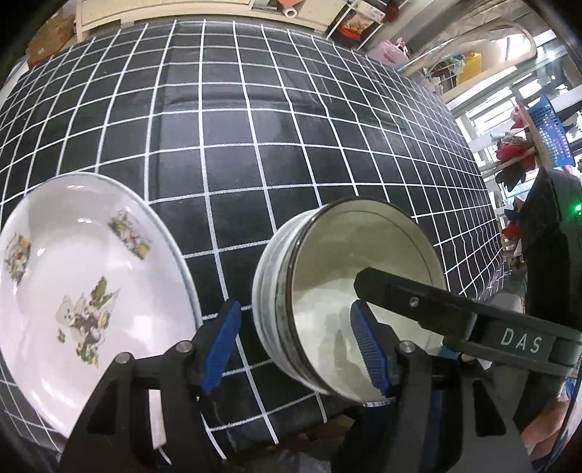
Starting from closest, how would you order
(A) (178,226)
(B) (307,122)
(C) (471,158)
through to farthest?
1. (A) (178,226)
2. (B) (307,122)
3. (C) (471,158)

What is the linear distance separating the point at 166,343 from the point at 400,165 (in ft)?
1.099

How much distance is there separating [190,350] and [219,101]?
0.215 meters

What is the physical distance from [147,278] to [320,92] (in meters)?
0.286

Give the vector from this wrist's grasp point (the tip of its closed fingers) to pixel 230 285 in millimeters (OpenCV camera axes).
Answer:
(-47, -4, 25)

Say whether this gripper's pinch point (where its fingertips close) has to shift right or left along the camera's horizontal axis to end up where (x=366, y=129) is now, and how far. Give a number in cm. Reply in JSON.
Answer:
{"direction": "right", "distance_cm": 9.7}

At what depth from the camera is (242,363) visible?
14.7 centimetres

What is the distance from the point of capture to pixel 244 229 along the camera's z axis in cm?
16.9

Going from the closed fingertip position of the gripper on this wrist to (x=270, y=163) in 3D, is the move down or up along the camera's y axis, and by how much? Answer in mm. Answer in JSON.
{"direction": "up", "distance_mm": 106}

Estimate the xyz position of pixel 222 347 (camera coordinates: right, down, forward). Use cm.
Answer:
(-3.1, 4.5, 8.5)

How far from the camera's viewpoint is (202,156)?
163 mm

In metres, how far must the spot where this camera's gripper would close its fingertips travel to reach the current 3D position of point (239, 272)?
0.053

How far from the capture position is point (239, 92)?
19.1 centimetres

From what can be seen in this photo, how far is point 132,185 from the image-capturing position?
0.440ft

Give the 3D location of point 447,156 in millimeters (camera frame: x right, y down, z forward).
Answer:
(333, -189, 375)

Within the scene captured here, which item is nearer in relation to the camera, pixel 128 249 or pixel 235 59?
pixel 128 249

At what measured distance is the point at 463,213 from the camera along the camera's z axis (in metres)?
0.350

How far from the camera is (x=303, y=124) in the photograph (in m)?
0.216

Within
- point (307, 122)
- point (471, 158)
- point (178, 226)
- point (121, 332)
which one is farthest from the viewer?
point (471, 158)

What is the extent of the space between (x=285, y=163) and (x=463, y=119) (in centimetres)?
201.1

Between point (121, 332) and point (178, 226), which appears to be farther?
point (178, 226)

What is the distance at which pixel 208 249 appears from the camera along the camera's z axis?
0.505 ft

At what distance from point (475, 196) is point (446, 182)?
0.192m

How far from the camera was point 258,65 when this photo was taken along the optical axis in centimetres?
21.0

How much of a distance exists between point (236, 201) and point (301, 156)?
8.2cm

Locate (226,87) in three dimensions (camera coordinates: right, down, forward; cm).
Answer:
(-7.3, -16.7, 18.6)

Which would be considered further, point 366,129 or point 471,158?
point 471,158
